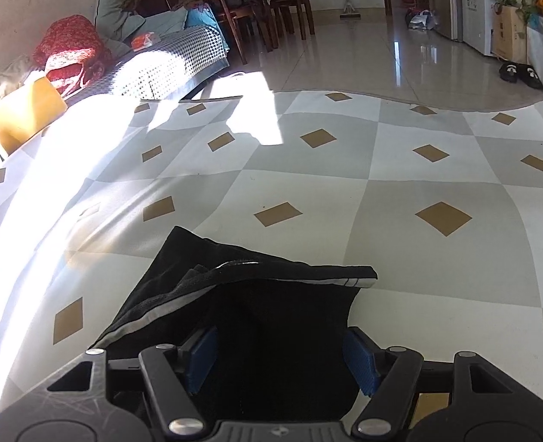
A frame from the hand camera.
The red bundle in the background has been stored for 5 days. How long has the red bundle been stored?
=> The red bundle has been stored for 5 days.
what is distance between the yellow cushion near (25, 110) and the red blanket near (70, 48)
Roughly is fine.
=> 0.59 m
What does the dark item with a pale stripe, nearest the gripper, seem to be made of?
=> Soft fabric
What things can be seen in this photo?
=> A folded black cloth item on a patterned surface, with a yellow object, a red bundle, a checked cover, chairs and dark footwear further back.
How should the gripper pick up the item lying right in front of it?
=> Pinch a raised fold and lift gently
